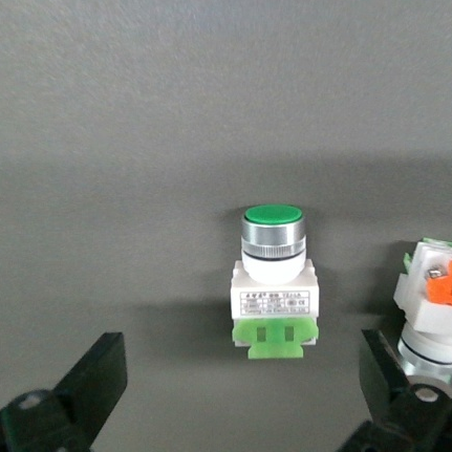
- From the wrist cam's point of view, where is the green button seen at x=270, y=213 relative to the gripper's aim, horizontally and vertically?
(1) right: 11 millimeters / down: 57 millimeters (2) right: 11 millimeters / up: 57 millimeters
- 2
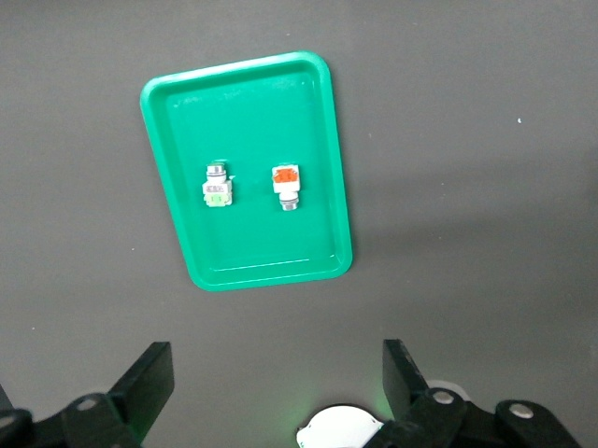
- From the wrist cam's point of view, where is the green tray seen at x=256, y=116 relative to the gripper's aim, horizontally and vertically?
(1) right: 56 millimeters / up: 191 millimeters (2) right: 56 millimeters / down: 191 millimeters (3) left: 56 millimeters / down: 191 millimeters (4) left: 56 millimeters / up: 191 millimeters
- 4
